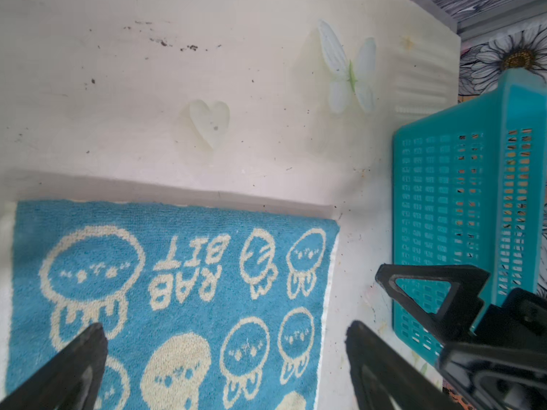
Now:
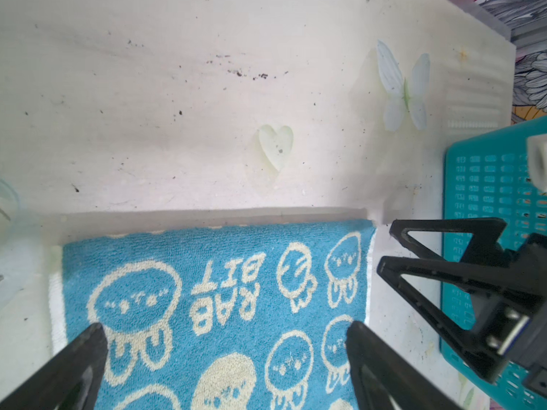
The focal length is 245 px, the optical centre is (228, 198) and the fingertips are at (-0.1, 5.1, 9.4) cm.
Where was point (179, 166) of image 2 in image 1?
[94, 140]
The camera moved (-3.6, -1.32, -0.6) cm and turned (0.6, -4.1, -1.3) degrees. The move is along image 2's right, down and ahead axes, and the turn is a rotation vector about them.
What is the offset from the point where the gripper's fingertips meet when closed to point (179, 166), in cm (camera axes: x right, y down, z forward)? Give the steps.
Same point in image 1: (94, 140)
Lens distortion: small
With the camera's turn undone = (94, 140) rotated by (-0.6, 4.1, 1.3) degrees = (117, 142)
Disparity in x = 117 - 179 = -62 px
Pixels from centre = 117 - 228 = -111 px
Depth = (focal length × move right - pixels from centre × move ahead) / disparity = (245 × (-3.6) - (-111) × (-0.6)) / (-62) = (-882 - 66.6) / (-62) = -948.6 / (-62) = 15.3 cm
Right of the camera = (x - centre x) × depth / focal length = (179 - 228) × 15.3 / 245 = -3.1 cm
Down from the camera = (y - centre y) × depth / focal length = (166 - 198) × 15.3 / 245 = -2.0 cm
From the fingertips = (right, down, depth) - fingertips = (-3.1, -2.0, 15.3) - (-0.1, 5.1, 9.4) = (-3.0, -7.1, 5.9) cm
Between the fingers? no
